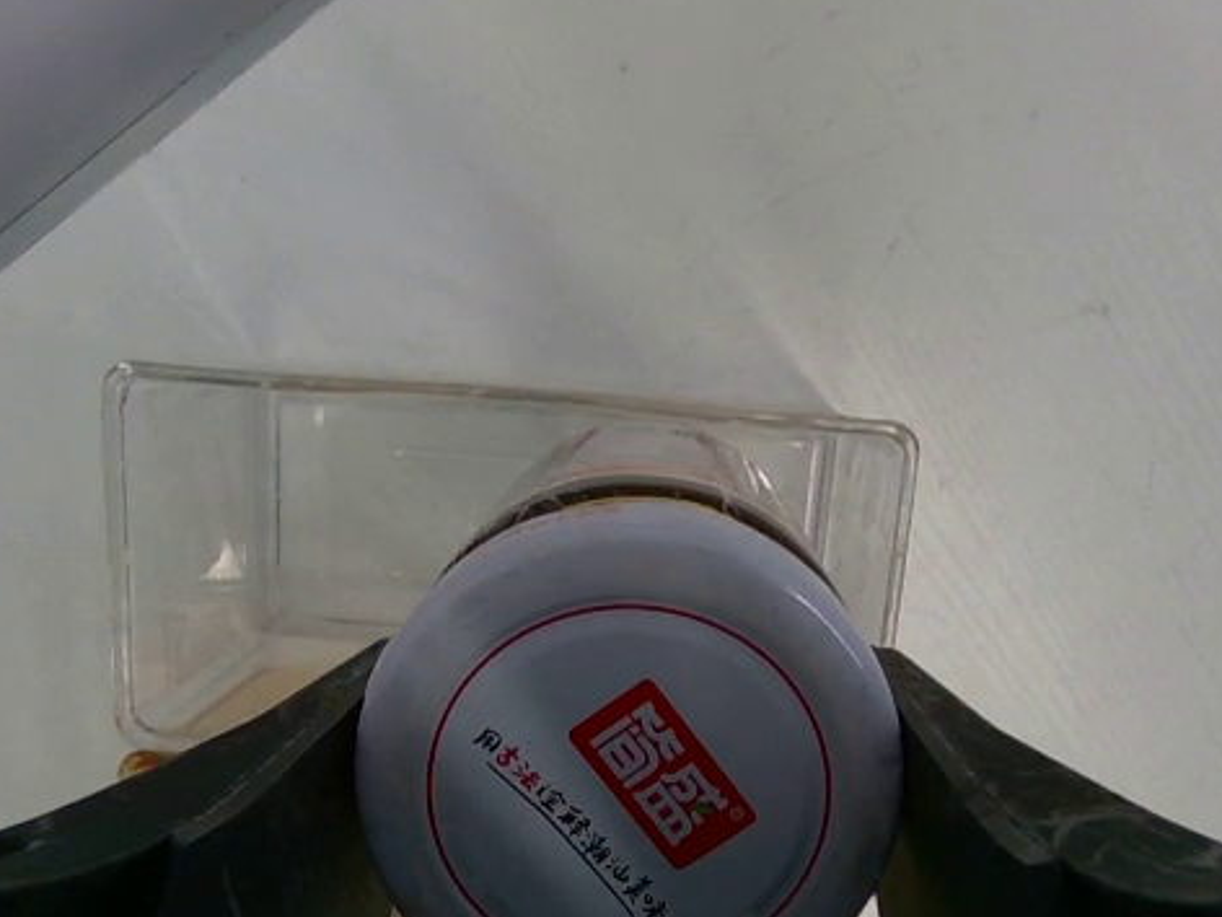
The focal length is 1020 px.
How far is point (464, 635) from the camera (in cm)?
10.5
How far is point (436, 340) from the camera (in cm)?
25.8
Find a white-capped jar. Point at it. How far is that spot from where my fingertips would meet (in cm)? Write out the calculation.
Where the fingertips would meet: pixel (640, 668), depth ≈ 14.9 cm
White-capped jar: pixel (630, 757), depth ≈ 10.6 cm
Ahead = object depth − fingertip depth = 10.6 − 14.9 = -4.3 cm
Right of the fingertips ≈ 0.0 cm
Down from the fingertips ≈ 0.5 cm
Distance = √(ahead² + right² + down²) = √((-4.3)² + 0.0² + 0.5²) = 4.3 cm
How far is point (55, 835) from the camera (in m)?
0.08
